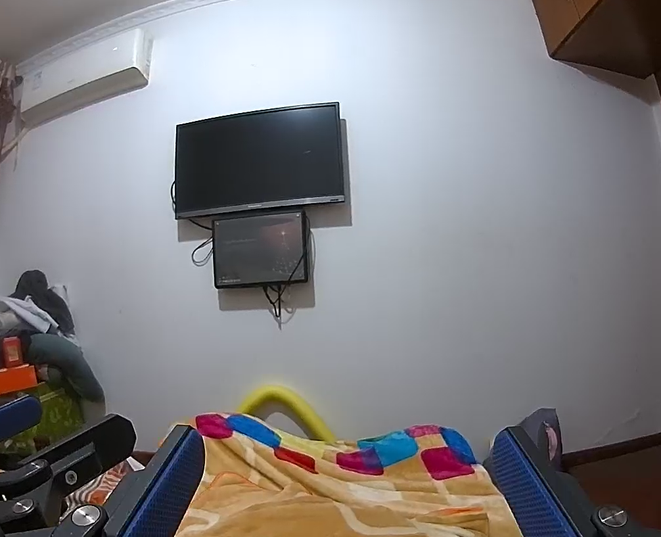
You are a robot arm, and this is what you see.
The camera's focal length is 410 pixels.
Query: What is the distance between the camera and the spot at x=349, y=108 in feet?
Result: 5.5
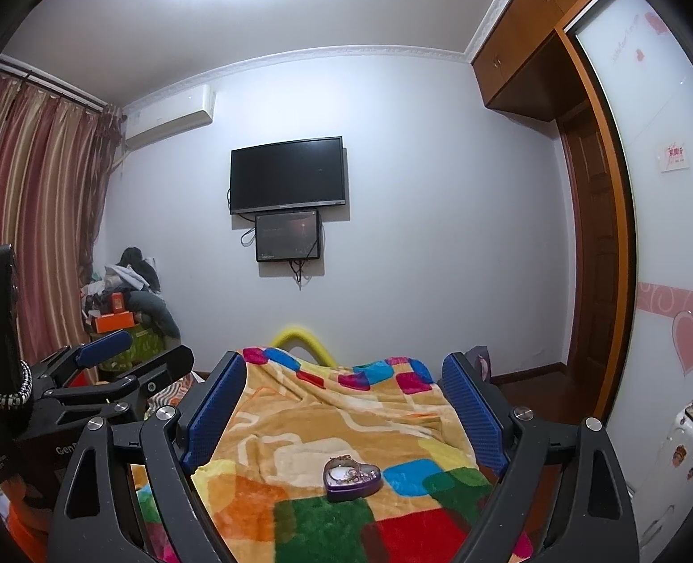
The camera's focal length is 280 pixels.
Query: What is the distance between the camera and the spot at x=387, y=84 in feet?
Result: 5.1
